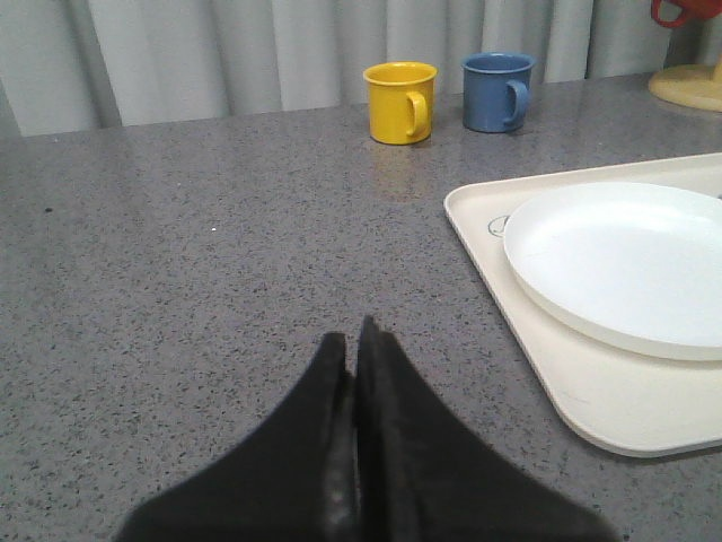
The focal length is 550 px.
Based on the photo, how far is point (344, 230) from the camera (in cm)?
44.1

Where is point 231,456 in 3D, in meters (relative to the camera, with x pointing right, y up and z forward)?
(-0.016, -0.026, 0.068)

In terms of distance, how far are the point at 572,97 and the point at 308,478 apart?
70.1 centimetres

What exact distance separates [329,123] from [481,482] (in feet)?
2.027

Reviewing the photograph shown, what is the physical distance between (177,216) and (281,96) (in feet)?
0.885

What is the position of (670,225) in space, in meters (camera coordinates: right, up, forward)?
(0.228, 0.015, 0.412)

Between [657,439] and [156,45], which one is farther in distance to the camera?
[156,45]

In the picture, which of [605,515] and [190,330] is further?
[190,330]

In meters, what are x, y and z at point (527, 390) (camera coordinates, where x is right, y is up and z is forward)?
(0.087, -0.076, 0.293)

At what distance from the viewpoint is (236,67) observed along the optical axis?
0.675 metres

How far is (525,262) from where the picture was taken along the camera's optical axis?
1.264 feet

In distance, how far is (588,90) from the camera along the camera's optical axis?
2.294ft

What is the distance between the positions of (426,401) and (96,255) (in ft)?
1.340

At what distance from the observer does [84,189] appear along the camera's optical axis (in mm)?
534

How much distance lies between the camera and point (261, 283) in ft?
1.268

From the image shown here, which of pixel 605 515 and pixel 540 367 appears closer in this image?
pixel 605 515

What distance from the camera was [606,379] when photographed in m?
0.295

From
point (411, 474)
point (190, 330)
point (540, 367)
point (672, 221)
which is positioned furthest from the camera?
point (672, 221)

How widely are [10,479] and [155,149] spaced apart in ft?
1.353

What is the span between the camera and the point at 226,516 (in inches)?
2.13

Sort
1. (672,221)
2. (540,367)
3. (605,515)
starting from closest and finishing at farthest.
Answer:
1. (605,515)
2. (540,367)
3. (672,221)

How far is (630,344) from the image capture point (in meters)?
0.304

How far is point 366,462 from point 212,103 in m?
0.649
